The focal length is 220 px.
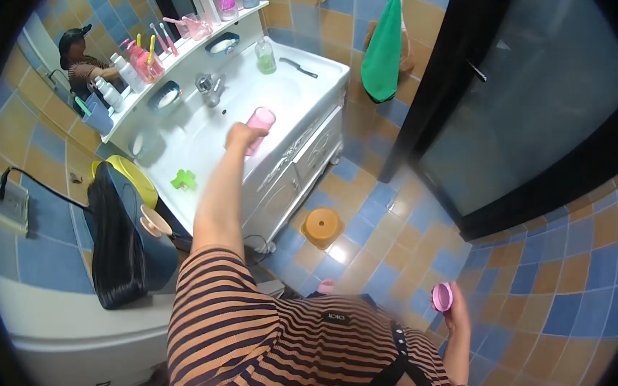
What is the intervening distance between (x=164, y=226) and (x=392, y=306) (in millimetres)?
1253

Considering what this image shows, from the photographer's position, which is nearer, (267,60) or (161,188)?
(161,188)

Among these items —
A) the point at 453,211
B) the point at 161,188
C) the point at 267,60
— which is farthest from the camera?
the point at 453,211

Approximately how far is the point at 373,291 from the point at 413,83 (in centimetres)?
110.2

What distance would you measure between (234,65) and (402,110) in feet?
2.297

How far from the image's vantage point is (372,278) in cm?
118.2

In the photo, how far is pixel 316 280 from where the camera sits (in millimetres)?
1246

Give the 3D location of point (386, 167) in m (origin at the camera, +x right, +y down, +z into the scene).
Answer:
(0.443, -0.145, 1.217)

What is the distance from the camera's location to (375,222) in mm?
1274

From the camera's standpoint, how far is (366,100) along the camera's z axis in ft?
3.003

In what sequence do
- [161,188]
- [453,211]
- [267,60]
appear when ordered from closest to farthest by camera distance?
[161,188] < [267,60] < [453,211]

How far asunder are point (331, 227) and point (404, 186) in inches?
21.53

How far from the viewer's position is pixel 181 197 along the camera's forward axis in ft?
2.110

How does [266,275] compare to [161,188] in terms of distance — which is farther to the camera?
[266,275]

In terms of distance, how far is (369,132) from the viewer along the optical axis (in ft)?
3.592

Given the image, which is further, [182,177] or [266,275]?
[266,275]

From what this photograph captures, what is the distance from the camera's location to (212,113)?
783 mm

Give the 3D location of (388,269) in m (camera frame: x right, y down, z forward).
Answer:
(0.465, 0.452, 1.197)

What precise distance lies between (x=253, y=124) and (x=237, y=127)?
0.264 feet

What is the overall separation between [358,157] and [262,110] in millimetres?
934

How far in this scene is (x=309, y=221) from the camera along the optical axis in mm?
1200

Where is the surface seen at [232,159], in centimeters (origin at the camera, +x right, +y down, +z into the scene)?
(-13.7, -6.0, 37.9)

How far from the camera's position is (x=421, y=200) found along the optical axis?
1.244m
